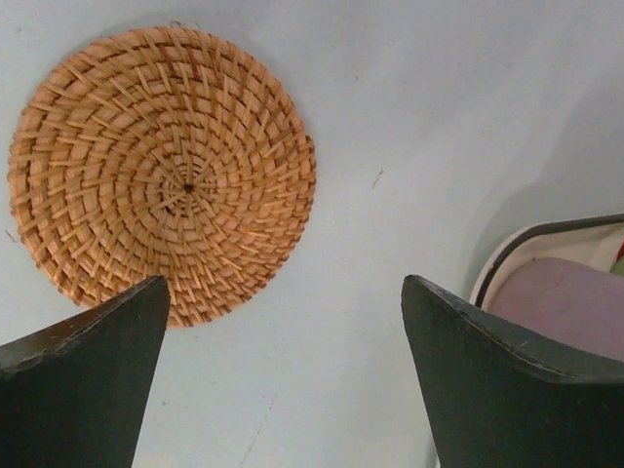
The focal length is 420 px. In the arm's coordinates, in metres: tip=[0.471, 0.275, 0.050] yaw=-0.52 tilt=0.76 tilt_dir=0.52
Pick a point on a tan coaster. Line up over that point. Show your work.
Tan coaster: pixel (162, 163)
Spot straight below the gripper: (258, 264)
Gap right in the image ≈ -0.036 m
Gap up in the image ≈ 0.043 m
Image right, in the arm's axes = (cos(yaw), sin(yaw)) = (cos(-0.52), sin(-0.52)) = (0.868, -0.497)
Image up, in the arm's axes = (-sin(yaw), cos(yaw)) = (0.497, 0.868)
Move = gap right · image right + gap up · image up = -0.036 · (0.868, -0.497) + 0.043 · (0.497, 0.868) = (-0.010, 0.055) m
Target = tip + move = (0.471, 0.275) + (-0.010, 0.055) = (0.461, 0.330) m
Length of the move = √((-0.010)² + 0.055²) = 0.056 m
Lined up already (within 0.02 m)? 0.056 ≥ 0.02, so no
